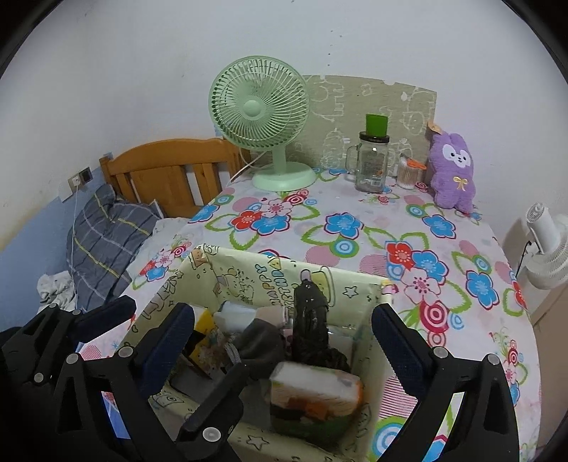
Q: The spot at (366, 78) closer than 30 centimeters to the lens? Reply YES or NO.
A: NO
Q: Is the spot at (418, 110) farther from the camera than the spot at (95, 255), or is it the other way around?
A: The spot at (95, 255)
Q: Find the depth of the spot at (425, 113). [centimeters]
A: 41.8 centimeters
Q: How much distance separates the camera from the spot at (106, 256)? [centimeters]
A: 67.0 centimeters
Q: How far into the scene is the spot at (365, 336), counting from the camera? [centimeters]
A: 17.2 centimeters
